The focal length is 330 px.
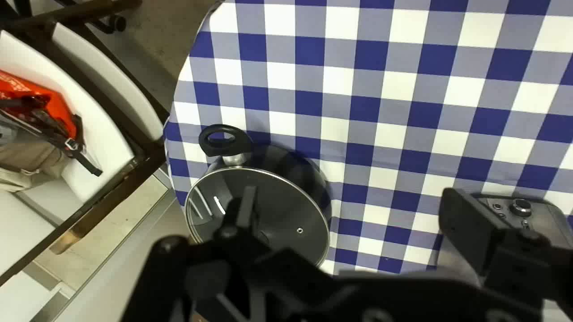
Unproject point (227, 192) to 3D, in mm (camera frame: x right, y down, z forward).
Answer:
(-105, 52, 567)

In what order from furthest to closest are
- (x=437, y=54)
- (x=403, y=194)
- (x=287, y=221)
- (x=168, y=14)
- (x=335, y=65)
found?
(x=168, y=14) → (x=403, y=194) → (x=287, y=221) → (x=335, y=65) → (x=437, y=54)

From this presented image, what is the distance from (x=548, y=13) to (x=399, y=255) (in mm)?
455

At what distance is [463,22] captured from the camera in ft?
1.39

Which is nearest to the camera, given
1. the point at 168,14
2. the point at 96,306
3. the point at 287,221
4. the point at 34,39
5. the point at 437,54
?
the point at 437,54

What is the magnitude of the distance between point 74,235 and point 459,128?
3.046ft

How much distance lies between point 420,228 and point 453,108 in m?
0.24

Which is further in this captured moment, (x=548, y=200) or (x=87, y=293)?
(x=87, y=293)

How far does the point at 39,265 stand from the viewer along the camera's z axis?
286.2 centimetres

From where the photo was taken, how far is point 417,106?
493 mm

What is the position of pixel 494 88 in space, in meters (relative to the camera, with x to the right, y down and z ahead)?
(0.286, -0.102, 0.454)

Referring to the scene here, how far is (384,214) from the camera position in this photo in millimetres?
612

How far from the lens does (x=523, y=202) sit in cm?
48.2

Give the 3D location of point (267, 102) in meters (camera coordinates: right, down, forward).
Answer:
(-0.034, -0.102, 0.553)

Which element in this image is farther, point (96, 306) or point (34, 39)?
point (96, 306)

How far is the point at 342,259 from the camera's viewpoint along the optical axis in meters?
0.70

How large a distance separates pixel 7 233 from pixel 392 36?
119.1cm

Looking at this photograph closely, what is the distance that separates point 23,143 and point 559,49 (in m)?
1.21

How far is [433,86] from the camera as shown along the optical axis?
0.47 meters

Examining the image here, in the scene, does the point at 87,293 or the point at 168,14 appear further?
the point at 168,14

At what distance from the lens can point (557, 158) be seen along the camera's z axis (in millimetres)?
482

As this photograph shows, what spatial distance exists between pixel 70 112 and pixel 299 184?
778 mm

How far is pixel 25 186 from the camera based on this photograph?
1016 millimetres
